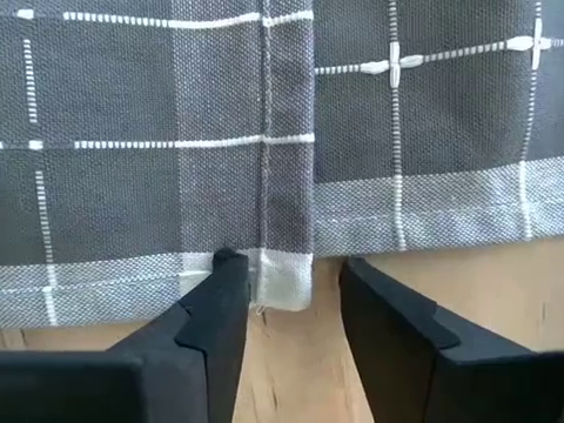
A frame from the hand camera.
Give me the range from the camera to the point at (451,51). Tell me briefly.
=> Around 100 mm.
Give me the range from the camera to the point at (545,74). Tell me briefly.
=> Around 101 mm.
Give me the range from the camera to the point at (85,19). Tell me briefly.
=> Around 95 mm.
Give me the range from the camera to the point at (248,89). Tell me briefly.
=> Around 100 mm.
